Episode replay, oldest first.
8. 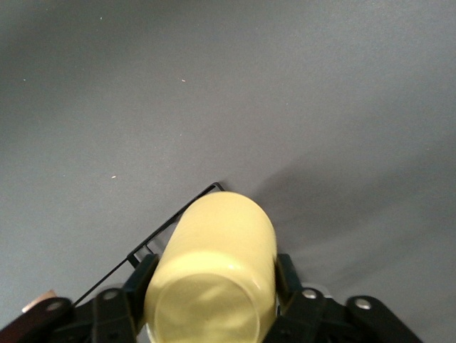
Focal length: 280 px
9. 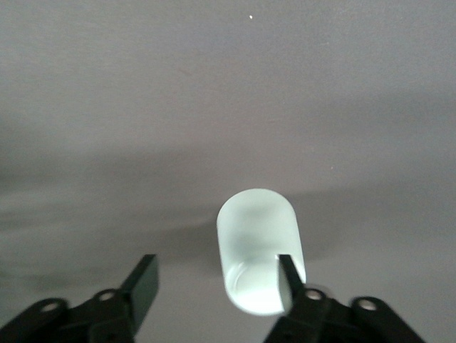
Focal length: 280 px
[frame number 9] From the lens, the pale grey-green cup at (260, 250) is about 7.4 inches away.
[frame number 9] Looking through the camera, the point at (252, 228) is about 8.1 inches away.
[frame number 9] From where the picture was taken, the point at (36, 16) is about 8.1 inches away.
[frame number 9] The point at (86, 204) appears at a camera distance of 10.2 inches.
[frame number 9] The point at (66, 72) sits 8.6 inches from the camera.
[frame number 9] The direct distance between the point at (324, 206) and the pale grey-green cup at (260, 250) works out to 4.3 inches.
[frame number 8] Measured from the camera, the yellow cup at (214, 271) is 4.5 inches away.
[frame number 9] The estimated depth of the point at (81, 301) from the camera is 11.8 inches.
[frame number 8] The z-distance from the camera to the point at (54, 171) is 12.3 inches.
